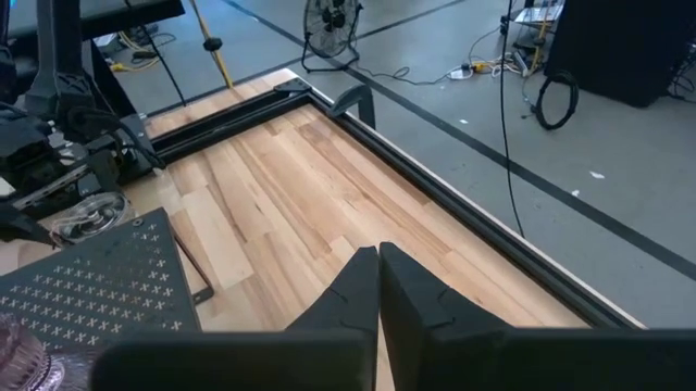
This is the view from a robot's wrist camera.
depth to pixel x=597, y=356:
3.5 cm.
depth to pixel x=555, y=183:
164.1 cm.
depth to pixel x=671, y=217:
143.5 cm.
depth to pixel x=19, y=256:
50.0 cm.
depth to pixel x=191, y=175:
59.6 cm.
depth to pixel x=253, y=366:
3.5 cm.
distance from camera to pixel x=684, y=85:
202.0 cm.
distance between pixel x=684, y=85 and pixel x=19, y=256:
295.7 cm.
